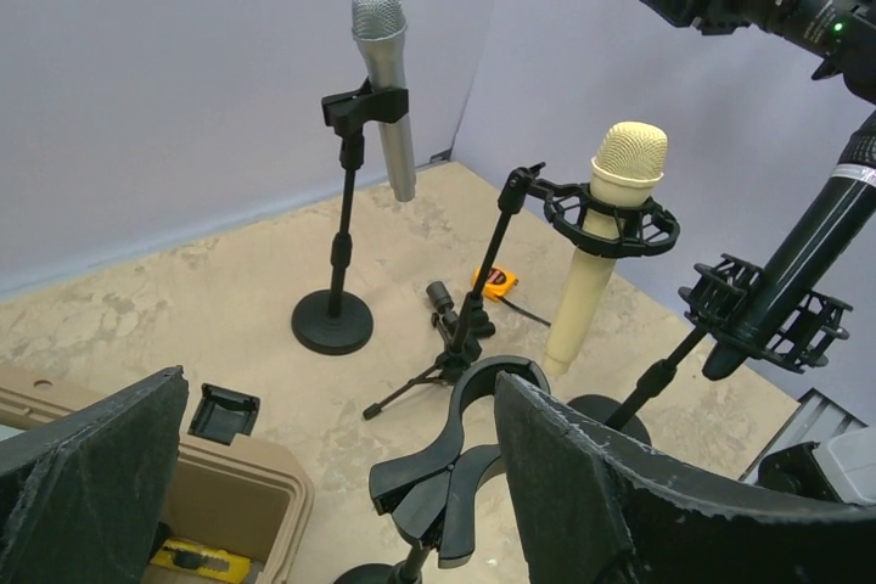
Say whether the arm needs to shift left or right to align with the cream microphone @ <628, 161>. For the cream microphone @ <628, 161>, it's right.
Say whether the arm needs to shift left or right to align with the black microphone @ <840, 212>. For the black microphone @ <840, 212>, it's right.
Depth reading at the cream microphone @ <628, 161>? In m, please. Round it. 0.37 m from the camera.
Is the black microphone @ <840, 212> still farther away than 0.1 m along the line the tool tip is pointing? yes
